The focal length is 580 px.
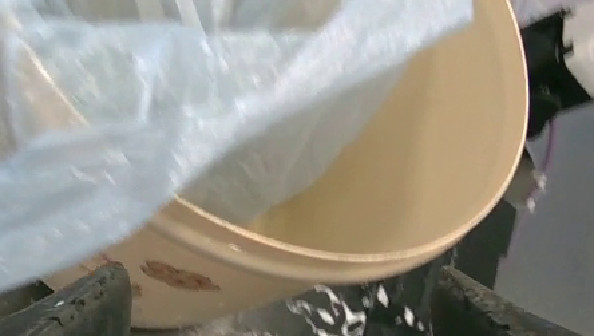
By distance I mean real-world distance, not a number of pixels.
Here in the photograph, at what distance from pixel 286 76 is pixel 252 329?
296mm

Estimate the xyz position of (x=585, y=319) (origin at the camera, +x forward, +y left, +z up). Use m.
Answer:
(0.611, -0.309, -0.162)

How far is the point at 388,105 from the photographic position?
34.5cm

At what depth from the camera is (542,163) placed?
0.670 meters

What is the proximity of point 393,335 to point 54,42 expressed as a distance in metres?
0.399

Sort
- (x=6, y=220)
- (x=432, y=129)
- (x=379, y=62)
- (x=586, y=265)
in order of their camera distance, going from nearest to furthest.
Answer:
(x=6, y=220)
(x=379, y=62)
(x=432, y=129)
(x=586, y=265)

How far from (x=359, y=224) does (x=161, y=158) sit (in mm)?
198

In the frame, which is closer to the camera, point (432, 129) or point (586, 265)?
point (432, 129)

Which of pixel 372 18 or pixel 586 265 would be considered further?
pixel 586 265

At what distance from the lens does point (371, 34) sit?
0.619ft

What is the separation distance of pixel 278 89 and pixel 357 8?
0.143 feet

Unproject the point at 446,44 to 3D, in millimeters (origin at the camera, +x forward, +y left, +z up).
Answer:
(316, -80, 66)

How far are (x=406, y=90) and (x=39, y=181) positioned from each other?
9.04 inches

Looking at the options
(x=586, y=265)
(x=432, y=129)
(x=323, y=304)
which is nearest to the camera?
(x=432, y=129)

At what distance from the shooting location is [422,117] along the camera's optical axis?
0.324 m

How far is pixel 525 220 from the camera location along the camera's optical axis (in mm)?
621

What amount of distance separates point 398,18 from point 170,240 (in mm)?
104

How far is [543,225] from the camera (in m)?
0.635

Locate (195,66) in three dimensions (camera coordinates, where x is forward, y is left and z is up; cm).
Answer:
(16.5, 2.8, 2.8)

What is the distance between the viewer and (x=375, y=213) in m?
0.324

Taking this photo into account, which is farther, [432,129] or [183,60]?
[432,129]

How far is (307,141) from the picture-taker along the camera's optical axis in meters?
0.244

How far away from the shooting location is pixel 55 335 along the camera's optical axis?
0.322 feet
